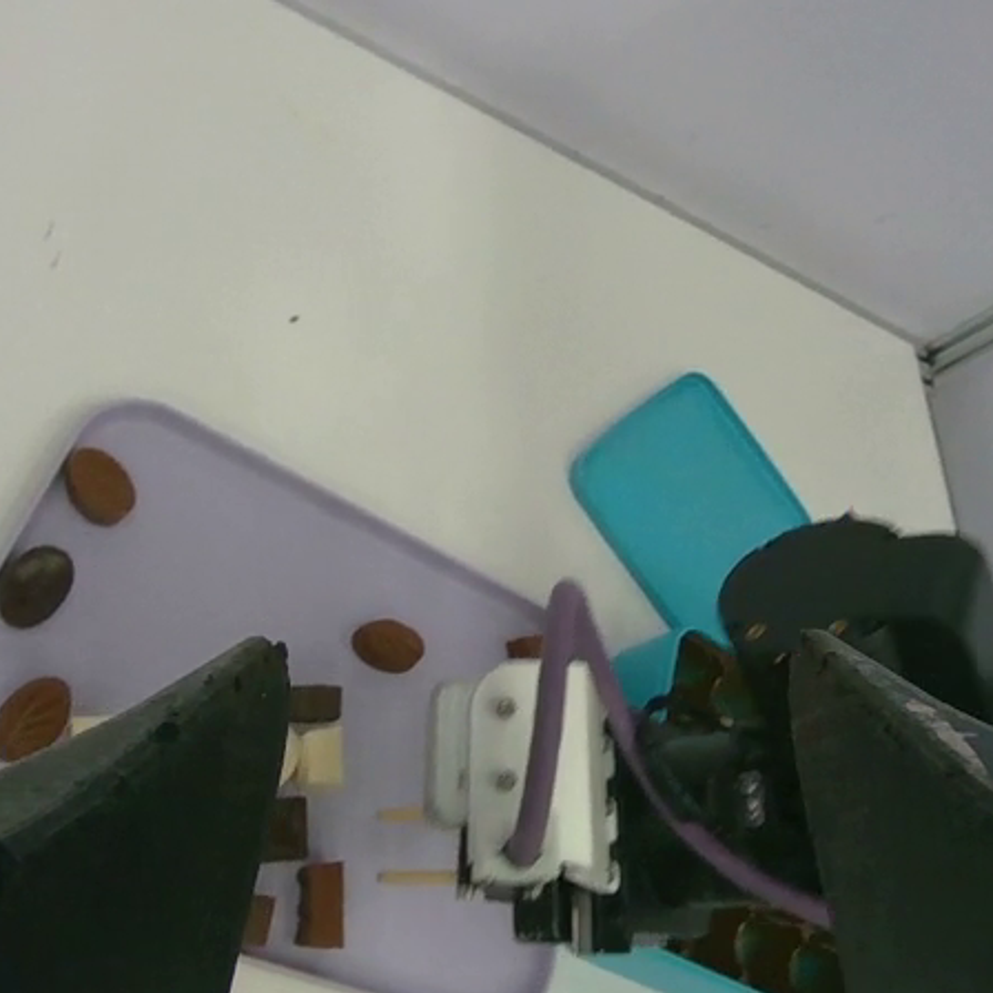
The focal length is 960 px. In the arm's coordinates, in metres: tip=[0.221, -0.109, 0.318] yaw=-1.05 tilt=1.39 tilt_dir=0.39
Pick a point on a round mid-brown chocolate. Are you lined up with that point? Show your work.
Round mid-brown chocolate: at (34, 714)
Going straight down, the gripper lands at: (87, 872)
Error right in the picture ≈ -0.033 m
Error up in the picture ≈ 0.056 m
Picture right, in the arm's axes = (cos(yaw), sin(yaw)) = (cos(-1.05), sin(-1.05)) = (0.498, -0.867)
Picture up, in the arm's axes = (-sin(yaw), cos(yaw)) = (0.867, 0.498)
Move = error right * picture right + error up * picture up = -0.033 * (0.498, -0.867) + 0.056 * (0.867, 0.498) = (0.032, 0.056) m
Goal = tip + move = (0.221, -0.109) + (0.032, 0.056) = (0.253, -0.053) m
Length of the move = sqrt(0.032^2 + 0.056^2) = 0.064 m
Lined up (within 0.02 m)? 0.064 >= 0.02, so no
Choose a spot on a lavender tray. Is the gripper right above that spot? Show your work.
Lavender tray: at (242, 555)
Going straight down, the gripper lands at: (87, 872)
Error right in the picture ≈ 0.043 m
Error up in the picture ≈ 0.149 m
Picture right, in the arm's axes = (cos(yaw), sin(yaw)) = (cos(-1.05), sin(-1.05)) = (0.498, -0.867)
Picture up, in the arm's axes = (-sin(yaw), cos(yaw)) = (0.867, 0.498)
Move = error right * picture right + error up * picture up = 0.043 * (0.498, -0.867) + 0.149 * (0.867, 0.498) = (0.151, 0.037) m
Goal = tip + move = (0.221, -0.109) + (0.151, 0.037) = (0.372, -0.072) m
Length of the move = sqrt(0.151^2 + 0.037^2) = 0.155 m
Lined up (within 0.02 m)? 0.155 >= 0.02, so no
